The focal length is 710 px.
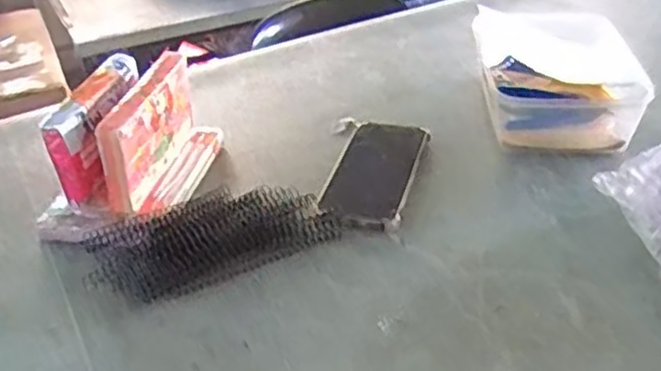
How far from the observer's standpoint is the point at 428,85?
0.93 m

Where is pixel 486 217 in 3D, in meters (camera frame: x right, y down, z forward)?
(0.147, 0.030, 0.674)

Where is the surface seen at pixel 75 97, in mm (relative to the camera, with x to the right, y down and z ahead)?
(-243, -84, 670)

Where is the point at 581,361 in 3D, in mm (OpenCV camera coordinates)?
(184, 129, 526)

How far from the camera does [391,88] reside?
930 millimetres

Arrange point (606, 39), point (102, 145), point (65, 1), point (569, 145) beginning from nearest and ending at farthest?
point (102, 145) < point (569, 145) < point (606, 39) < point (65, 1)

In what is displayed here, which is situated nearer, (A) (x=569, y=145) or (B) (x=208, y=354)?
(B) (x=208, y=354)

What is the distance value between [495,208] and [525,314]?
0.14 m

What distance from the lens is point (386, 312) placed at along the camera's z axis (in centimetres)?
56.9

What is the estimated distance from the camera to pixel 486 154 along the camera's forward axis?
770 mm

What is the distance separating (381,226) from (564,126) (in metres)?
0.25

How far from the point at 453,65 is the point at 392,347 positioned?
52.4cm

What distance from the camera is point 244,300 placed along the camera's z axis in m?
0.59

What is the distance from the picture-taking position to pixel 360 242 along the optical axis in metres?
0.65

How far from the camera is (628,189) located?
2.149 feet

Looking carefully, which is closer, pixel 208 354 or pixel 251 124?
pixel 208 354

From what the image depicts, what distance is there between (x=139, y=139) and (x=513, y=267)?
356mm

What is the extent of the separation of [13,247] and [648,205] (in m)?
0.59

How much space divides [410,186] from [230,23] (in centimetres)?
108.6

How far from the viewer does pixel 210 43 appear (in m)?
1.80

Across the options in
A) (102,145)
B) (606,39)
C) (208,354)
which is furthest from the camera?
(606,39)

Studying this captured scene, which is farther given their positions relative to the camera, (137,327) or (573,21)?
(573,21)

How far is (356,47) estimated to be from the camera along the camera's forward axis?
1.03m
